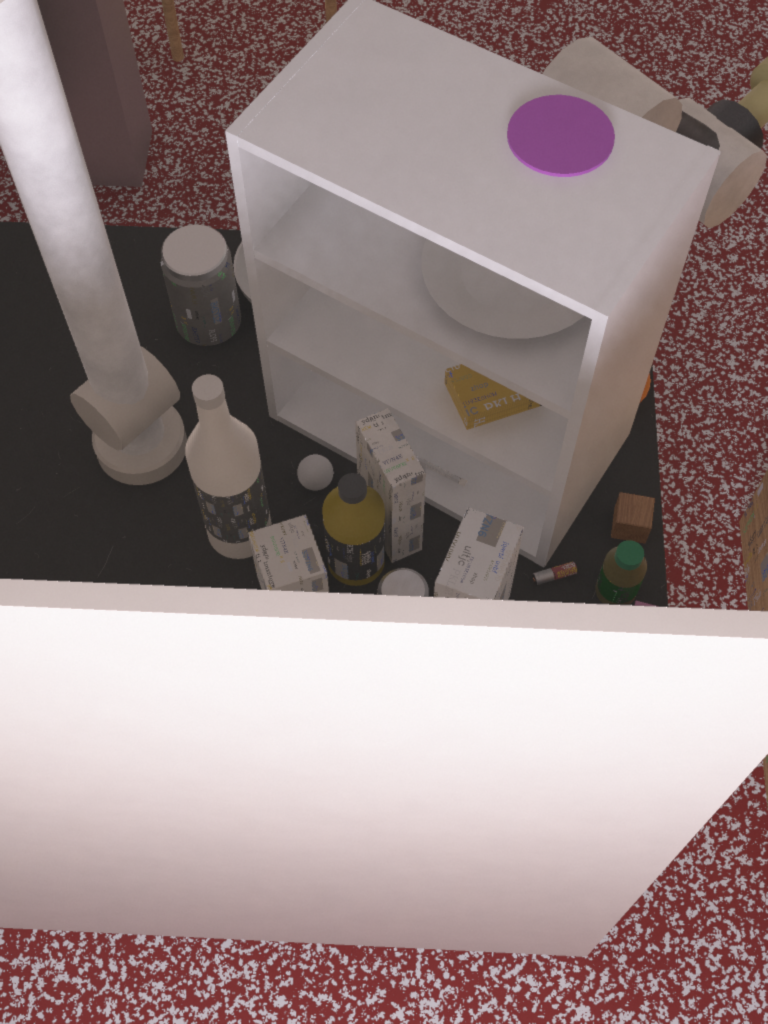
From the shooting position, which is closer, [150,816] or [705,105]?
[150,816]

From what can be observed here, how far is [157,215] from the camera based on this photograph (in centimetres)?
273.8

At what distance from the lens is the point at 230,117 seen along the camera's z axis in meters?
2.876

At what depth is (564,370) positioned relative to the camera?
1.191 metres

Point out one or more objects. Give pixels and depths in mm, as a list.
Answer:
- block (632, 517): 1435 mm
- box (288, 557): 1330 mm

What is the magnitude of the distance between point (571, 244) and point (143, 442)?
0.613 metres

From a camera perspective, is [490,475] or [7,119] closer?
[7,119]

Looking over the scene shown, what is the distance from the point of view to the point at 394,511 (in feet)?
4.406

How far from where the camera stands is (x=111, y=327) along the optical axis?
4.172 feet

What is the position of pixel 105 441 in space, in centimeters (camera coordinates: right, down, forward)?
(-32.3, -8.2, 144.4)

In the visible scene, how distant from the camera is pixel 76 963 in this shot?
6.565 ft

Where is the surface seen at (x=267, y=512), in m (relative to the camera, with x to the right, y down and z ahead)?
(-0.133, 0.001, 1.423)

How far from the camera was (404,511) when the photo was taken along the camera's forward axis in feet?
4.443

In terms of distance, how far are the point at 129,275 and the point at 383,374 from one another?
466 mm

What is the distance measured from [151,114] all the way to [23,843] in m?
1.923

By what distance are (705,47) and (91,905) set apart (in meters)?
2.371

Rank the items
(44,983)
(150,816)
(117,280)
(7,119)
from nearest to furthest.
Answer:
(7,119), (117,280), (150,816), (44,983)

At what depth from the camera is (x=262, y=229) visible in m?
1.257
